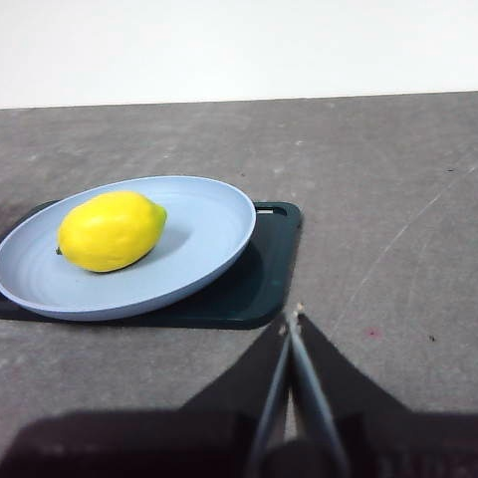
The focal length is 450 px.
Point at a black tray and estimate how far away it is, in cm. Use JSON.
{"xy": [244, 299], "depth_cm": 31.8}
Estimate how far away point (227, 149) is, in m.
0.572
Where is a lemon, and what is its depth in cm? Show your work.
Location: (116, 228)
Endpoints: (95, 196), (129, 264)
Size in the image = √((129 - 95)² + (264 - 196)²) = 76 px
Real size ≈ 5.7 cm
Depth = focal length × real size / size in the image = 450 × 5.7 / 76 = 33.8 cm
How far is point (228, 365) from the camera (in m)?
0.277
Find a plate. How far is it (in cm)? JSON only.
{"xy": [210, 221], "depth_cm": 39.8}
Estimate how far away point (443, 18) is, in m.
0.657
